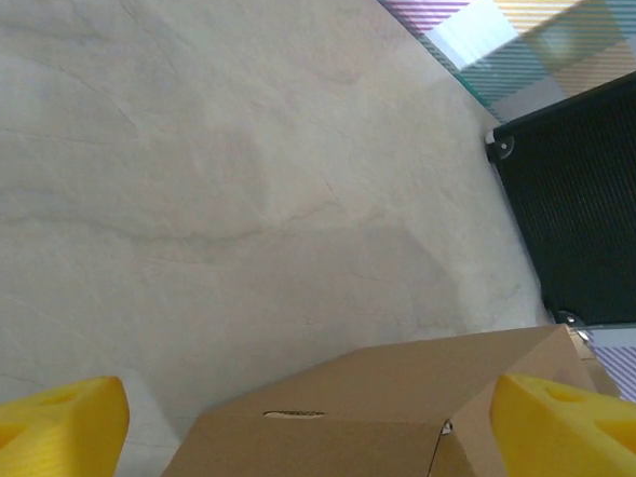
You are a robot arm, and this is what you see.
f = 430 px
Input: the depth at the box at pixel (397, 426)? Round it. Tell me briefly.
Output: Looks like 0.14 metres.
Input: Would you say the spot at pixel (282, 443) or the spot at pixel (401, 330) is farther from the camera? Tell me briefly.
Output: It would be the spot at pixel (401, 330).
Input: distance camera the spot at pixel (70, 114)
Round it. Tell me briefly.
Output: 0.23 metres from the camera.
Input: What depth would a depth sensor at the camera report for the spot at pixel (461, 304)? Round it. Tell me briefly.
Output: Maybe 0.46 metres.
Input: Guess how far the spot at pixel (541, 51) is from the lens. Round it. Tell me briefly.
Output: 0.56 metres.
